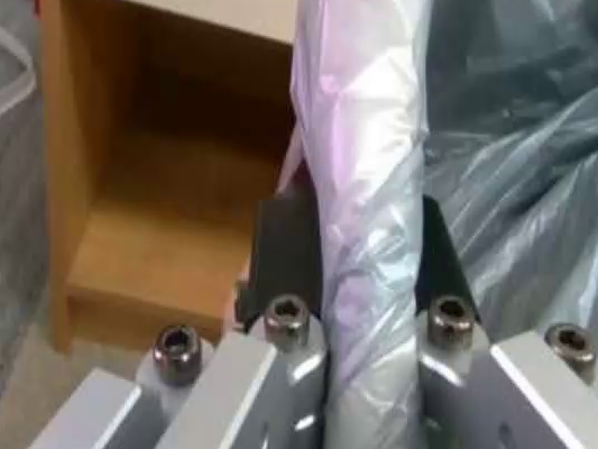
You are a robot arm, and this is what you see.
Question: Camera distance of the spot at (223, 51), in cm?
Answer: about 68.5cm

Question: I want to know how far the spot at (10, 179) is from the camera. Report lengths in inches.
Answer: about 24.3in

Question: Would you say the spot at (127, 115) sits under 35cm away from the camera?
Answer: no

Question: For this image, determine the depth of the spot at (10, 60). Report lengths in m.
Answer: about 0.739m

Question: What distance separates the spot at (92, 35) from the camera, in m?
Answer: about 0.426m

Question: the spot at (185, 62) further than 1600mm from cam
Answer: no

